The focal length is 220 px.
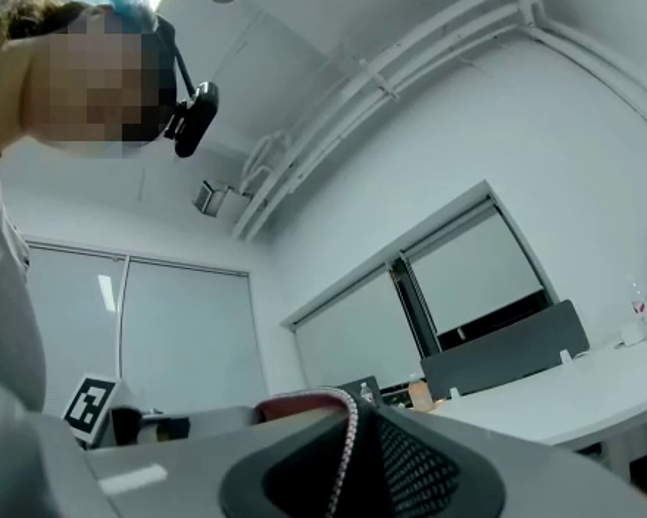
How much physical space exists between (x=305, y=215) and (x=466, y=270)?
5.151ft

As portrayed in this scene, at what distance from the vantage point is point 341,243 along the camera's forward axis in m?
1.739

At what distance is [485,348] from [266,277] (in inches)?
84.09

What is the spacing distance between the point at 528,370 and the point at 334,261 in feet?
4.750

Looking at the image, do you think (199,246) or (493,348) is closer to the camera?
(493,348)

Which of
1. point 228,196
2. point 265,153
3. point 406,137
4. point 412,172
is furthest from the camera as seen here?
point 228,196

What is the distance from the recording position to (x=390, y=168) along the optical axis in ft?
5.064

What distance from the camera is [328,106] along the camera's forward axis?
1.564 meters

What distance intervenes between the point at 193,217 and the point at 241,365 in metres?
1.581

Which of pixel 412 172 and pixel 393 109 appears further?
pixel 393 109

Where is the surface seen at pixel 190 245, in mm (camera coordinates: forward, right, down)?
(2111, -1297, -164)

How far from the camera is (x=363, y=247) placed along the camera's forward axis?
155.4 cm

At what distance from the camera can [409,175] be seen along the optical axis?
1.400 m

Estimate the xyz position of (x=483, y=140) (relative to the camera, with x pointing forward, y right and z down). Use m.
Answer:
(1.051, 0.888, -0.742)

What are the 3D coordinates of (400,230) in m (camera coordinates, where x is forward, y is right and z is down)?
(1.353, 0.479, -0.191)

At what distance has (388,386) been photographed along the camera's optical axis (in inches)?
51.41

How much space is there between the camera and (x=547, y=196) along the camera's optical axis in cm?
73.9

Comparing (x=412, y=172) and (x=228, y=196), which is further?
(x=228, y=196)

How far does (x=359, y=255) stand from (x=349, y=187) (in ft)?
2.047

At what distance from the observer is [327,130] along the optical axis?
1.942 meters

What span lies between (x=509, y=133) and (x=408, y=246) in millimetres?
950

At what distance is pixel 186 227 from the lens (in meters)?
2.181

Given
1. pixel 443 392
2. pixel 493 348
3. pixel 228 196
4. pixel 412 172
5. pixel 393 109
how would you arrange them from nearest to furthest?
pixel 493 348, pixel 443 392, pixel 412 172, pixel 393 109, pixel 228 196
